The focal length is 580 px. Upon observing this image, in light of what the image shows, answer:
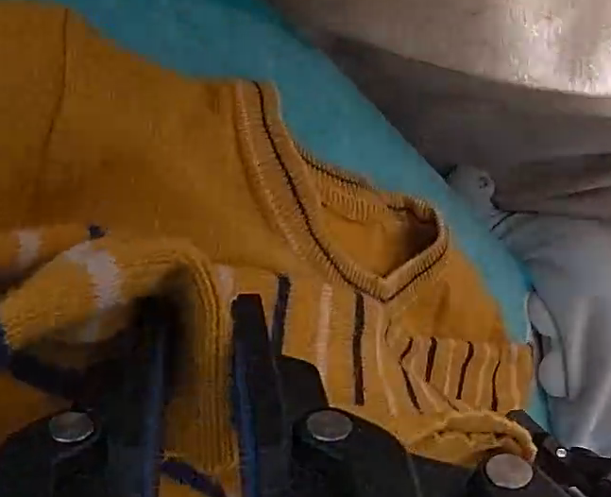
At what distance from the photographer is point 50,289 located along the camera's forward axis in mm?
93

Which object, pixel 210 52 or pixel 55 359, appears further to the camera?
pixel 210 52

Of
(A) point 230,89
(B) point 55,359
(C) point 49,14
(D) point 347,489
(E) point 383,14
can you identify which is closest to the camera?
(D) point 347,489

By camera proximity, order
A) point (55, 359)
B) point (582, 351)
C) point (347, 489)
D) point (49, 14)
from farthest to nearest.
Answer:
1. point (582, 351)
2. point (49, 14)
3. point (55, 359)
4. point (347, 489)

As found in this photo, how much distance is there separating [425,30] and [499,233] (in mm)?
336

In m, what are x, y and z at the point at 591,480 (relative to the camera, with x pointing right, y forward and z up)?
(0.166, 0.284, -0.135)

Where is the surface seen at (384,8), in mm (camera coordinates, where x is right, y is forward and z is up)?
(38, 242, 105)

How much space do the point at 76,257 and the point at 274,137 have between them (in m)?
0.109

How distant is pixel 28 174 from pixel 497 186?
47.4 centimetres

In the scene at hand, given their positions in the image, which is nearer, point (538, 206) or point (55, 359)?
point (55, 359)

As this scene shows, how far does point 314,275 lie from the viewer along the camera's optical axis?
210 mm

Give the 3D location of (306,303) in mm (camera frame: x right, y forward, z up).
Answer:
(1, 189, -18)

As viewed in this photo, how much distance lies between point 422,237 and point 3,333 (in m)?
0.226

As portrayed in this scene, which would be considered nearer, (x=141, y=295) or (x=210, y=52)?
(x=141, y=295)

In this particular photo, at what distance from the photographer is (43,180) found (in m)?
0.125

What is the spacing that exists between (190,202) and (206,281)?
5.6 centimetres

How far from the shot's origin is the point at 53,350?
0.096 meters

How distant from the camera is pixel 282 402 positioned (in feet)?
0.309

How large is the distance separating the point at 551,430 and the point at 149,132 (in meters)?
0.515

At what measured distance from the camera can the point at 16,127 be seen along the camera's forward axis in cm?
11.7

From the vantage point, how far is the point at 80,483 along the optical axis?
0.239 feet

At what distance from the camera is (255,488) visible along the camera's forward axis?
0.079 metres

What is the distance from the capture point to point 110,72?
142 millimetres
